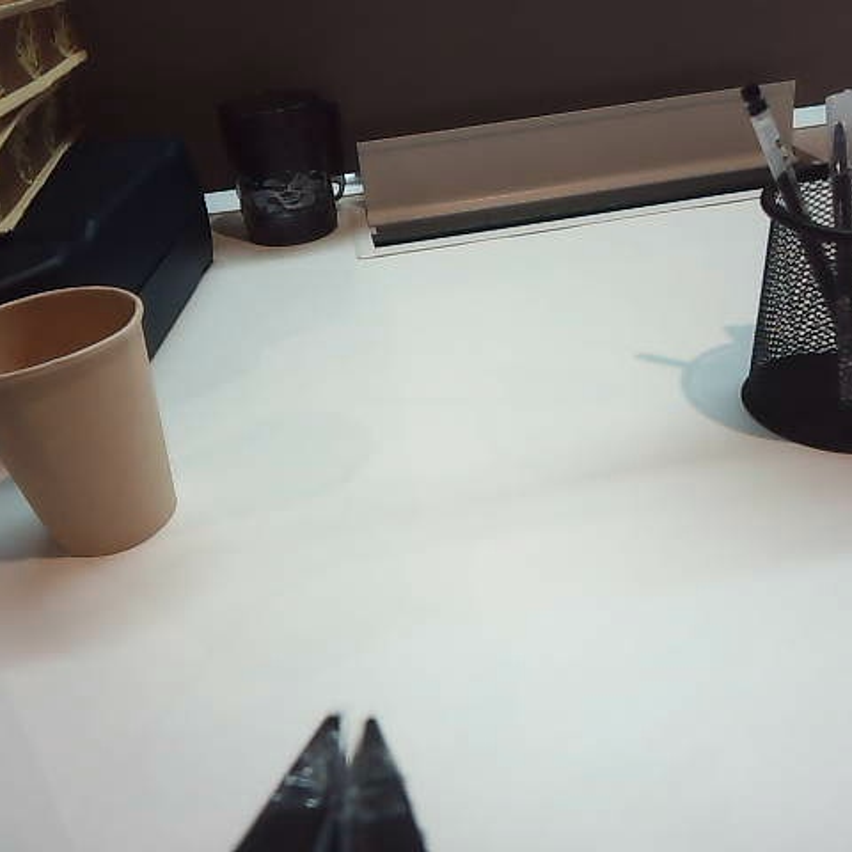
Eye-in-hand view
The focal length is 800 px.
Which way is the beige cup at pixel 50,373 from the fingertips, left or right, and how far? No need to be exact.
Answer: 5 in left
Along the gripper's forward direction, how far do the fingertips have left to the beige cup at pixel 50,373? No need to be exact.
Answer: ~8 in
